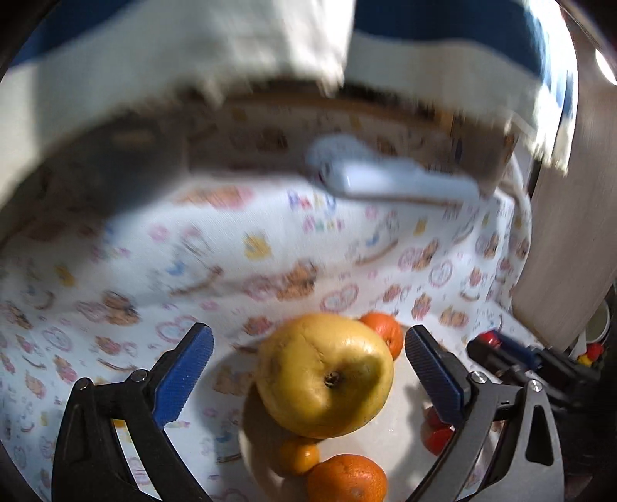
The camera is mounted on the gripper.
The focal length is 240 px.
<question>From the camera, how far is point <196, 255>, in mm? No need to be exact. Write numbers in words.</question>
<answer>One hundred twenty-three millimetres.</answer>
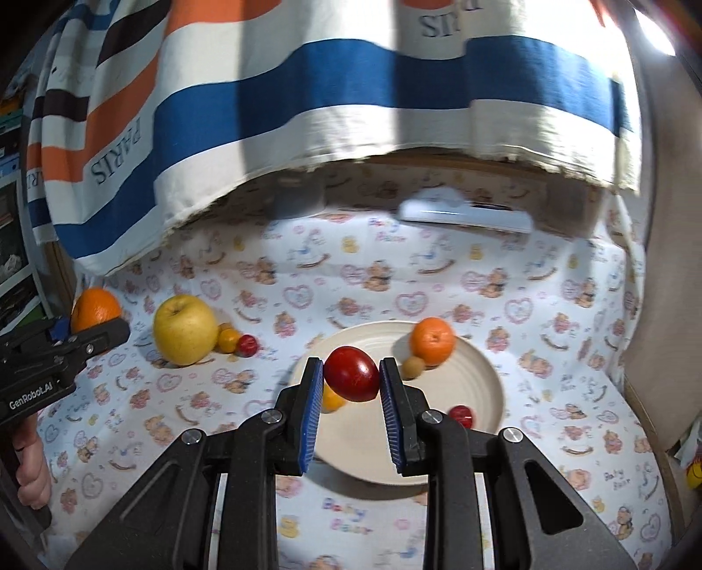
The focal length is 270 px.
<question>From the camera, how far is point <240, 420>, in mm? No need to be exact. Write numbers in words.</question>
<answer>Two hundred seventeen millimetres.</answer>
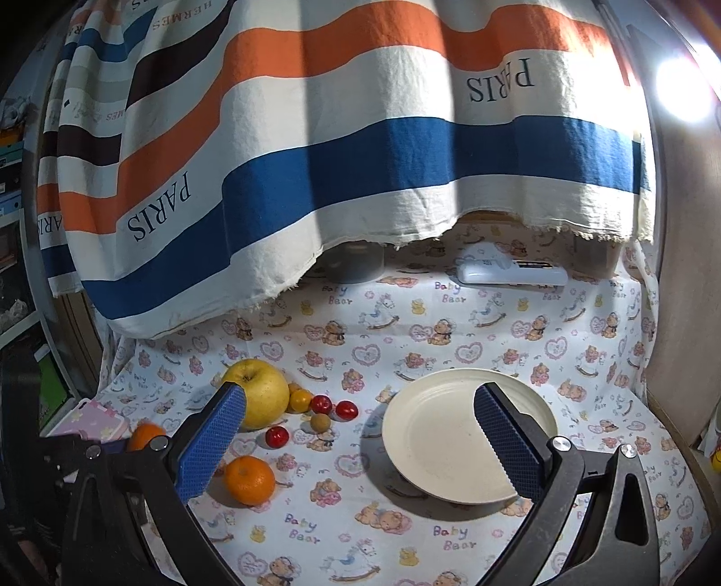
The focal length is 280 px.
<question>From the camera, how far is point <200, 106>, in mm? No need to be exact. Write numbers in words.</question>
<answer>Two hundred eleven millimetres.</answer>
